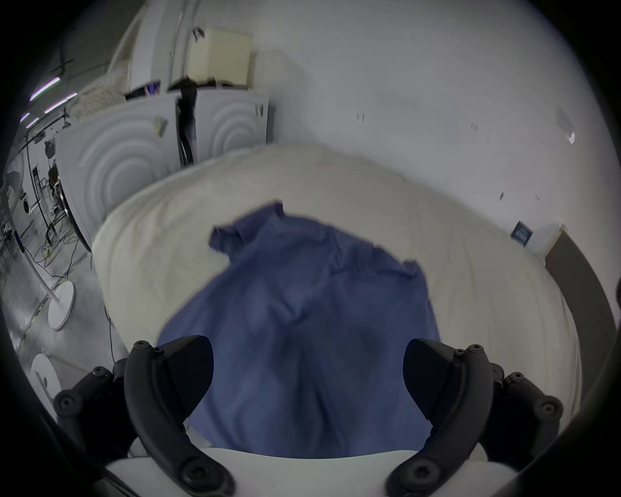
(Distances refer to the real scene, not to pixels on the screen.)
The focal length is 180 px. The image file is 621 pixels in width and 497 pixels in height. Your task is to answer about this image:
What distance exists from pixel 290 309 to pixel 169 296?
0.601 ft

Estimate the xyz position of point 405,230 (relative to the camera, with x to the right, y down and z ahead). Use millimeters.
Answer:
(237, -47, 424)

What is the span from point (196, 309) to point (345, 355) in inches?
7.90

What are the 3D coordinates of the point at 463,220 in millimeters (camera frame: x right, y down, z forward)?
(645, -123, 598)

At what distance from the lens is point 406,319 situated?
243 millimetres

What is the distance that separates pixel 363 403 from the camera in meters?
0.154

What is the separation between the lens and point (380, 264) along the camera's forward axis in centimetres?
29.5

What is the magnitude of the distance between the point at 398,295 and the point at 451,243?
31.1 centimetres

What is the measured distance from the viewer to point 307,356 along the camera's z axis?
19.2cm

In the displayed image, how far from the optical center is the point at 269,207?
13.13 inches

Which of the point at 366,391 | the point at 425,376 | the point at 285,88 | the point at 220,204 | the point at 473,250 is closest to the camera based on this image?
the point at 425,376

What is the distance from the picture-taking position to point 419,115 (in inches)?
28.26

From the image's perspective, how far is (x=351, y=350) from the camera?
0.665 ft

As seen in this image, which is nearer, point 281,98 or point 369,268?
point 369,268

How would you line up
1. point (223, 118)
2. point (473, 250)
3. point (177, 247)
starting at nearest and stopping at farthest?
point (177, 247) → point (473, 250) → point (223, 118)

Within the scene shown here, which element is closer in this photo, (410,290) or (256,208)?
(410,290)

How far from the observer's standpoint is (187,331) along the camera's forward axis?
18.2cm

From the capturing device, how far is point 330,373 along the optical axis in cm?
18.0

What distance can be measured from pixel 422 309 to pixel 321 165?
25.09 inches

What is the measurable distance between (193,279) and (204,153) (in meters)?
0.834

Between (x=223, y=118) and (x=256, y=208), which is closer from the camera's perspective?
(x=256, y=208)

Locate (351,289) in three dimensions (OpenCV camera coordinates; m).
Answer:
(0.062, 0.061, 0.272)

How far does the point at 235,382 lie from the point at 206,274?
166mm
